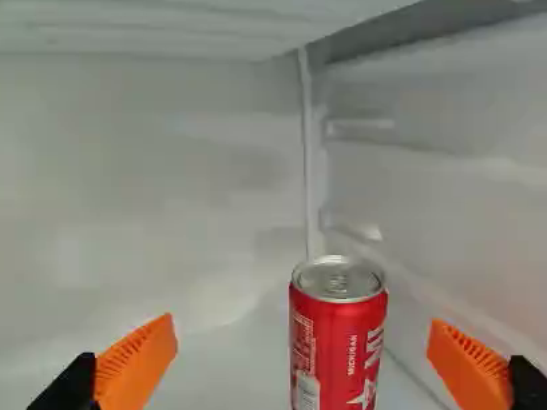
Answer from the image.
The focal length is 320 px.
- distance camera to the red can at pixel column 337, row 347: 0.159 meters
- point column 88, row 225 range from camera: 0.273 meters
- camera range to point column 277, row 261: 0.331 meters
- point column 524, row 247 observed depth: 0.141 meters
